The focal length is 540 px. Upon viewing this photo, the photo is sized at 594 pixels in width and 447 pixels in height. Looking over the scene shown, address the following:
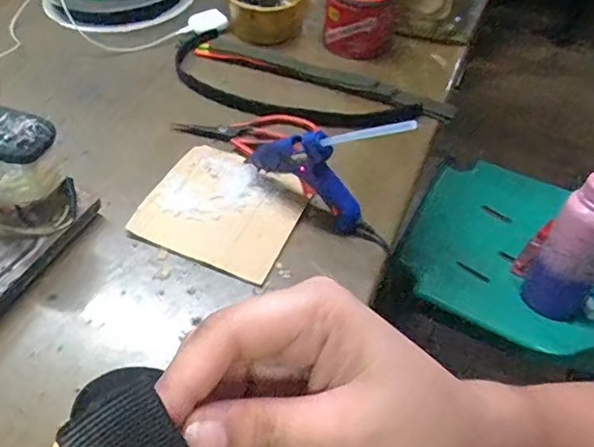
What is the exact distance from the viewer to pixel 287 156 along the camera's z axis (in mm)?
549

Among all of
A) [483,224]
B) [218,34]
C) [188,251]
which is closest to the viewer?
[188,251]

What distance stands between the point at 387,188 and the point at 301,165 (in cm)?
25.6

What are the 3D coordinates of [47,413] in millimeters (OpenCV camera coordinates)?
(-196, 149, 414)

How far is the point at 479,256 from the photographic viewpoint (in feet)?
3.19

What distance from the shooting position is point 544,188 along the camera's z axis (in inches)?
41.96

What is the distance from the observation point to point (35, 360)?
0.44 metres

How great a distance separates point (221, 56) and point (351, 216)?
353 mm

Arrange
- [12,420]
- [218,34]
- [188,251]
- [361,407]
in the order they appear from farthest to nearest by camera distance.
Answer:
[218,34] > [188,251] > [12,420] > [361,407]

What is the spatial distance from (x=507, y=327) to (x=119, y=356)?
60.9 centimetres

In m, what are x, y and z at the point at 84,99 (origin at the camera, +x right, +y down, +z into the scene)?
(-0.280, -0.163, 0.690)

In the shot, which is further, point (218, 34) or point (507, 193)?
point (507, 193)

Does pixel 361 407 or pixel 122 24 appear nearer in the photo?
pixel 361 407

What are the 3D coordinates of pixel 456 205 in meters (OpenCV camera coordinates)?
(0.293, -0.035, 1.035)

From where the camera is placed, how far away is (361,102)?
73.2 cm

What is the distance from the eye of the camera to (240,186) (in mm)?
599

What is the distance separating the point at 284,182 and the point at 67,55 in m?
0.41

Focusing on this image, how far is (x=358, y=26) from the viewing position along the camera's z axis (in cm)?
76.5

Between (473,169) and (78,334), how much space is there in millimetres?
819

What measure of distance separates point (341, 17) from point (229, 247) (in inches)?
16.22

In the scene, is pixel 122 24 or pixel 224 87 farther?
pixel 122 24

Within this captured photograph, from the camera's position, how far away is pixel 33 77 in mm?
721

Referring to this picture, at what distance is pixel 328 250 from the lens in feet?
1.84
